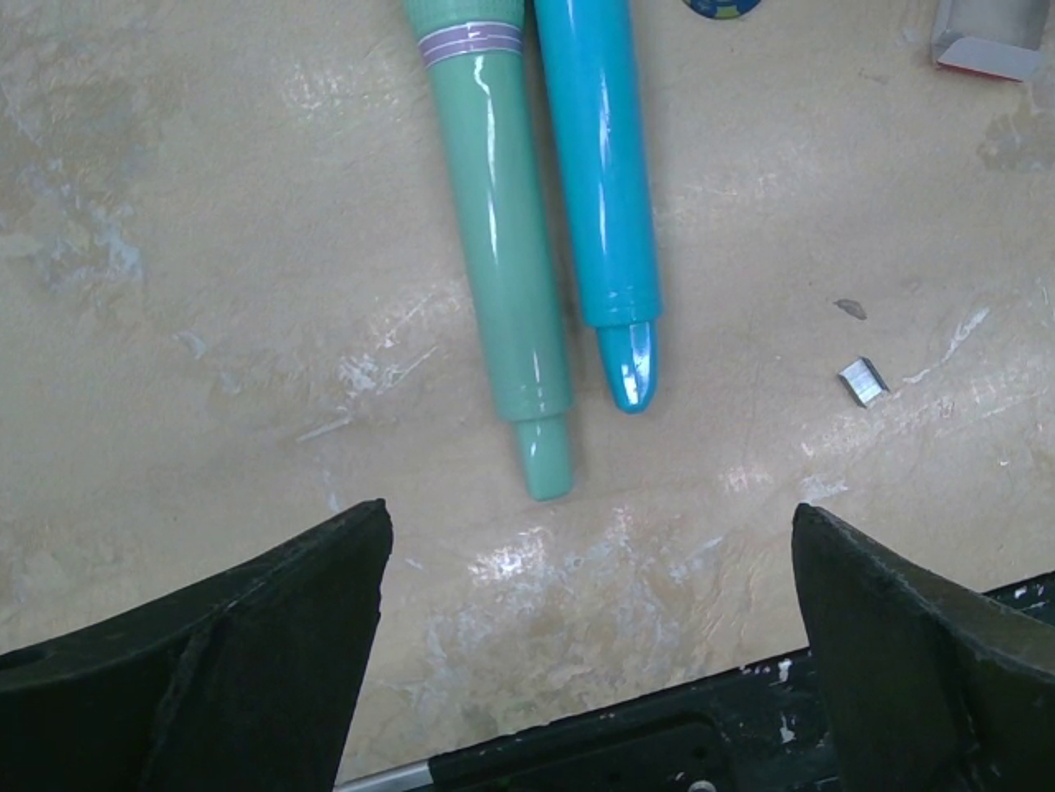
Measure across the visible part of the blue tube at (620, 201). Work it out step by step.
Actual span ≈ 3.1 cm
Endpoints: (567, 209), (650, 197)
Apparent span = √((650 - 567)² + (209 - 197)²) = 84 px
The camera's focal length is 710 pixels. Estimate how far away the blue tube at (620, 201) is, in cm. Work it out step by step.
Depth = focal length · actual span / apparent span = 710 · 3.1 / 84 = 26.2 cm
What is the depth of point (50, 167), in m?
0.282
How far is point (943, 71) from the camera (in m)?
0.279
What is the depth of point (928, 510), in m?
0.309
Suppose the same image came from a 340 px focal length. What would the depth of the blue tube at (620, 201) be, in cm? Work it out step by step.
Depth = focal length · actual span / apparent span = 340 · 3.1 / 84 = 12.5 cm
